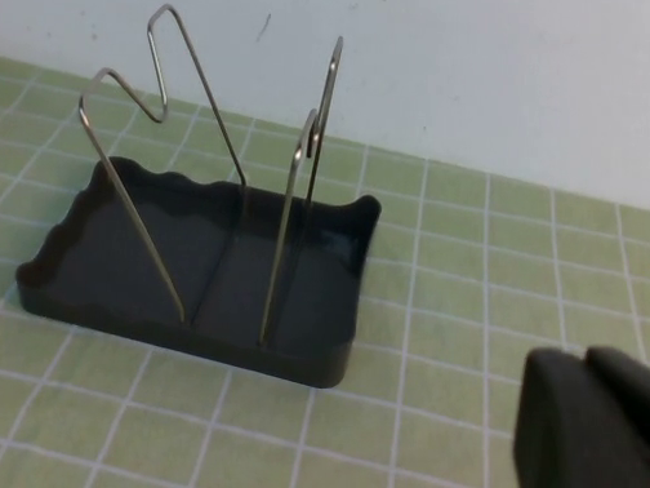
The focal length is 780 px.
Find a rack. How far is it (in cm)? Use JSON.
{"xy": [206, 270], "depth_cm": 50.8}
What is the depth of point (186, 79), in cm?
66.1
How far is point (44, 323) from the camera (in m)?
0.46
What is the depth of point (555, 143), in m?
0.59
